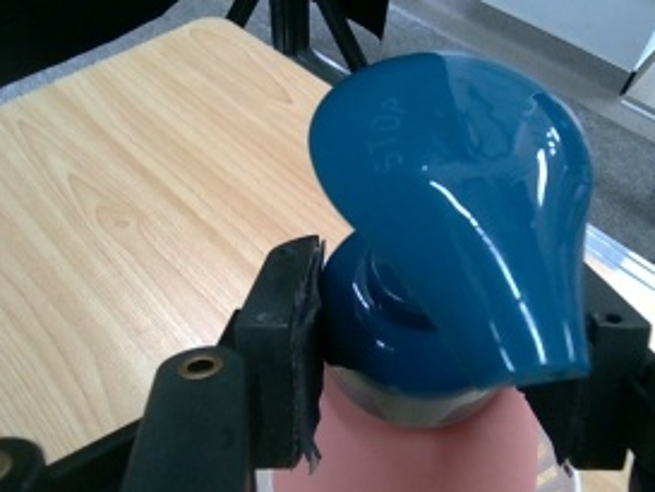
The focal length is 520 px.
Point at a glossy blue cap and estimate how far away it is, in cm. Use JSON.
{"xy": [452, 159], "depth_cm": 6.4}
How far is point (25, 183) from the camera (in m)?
0.356
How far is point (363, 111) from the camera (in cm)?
6.9
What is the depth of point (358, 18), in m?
1.374
